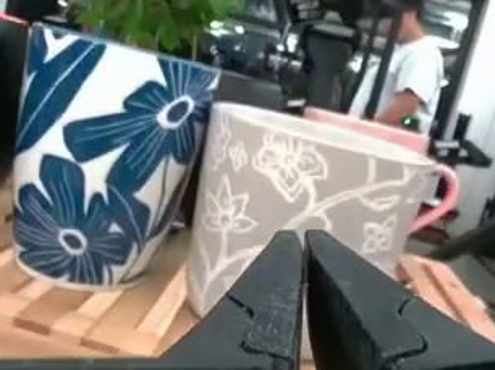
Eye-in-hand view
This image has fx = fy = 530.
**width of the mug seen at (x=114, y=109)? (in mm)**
Somewhere near 75 mm.

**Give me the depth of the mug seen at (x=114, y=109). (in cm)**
21.2 cm.

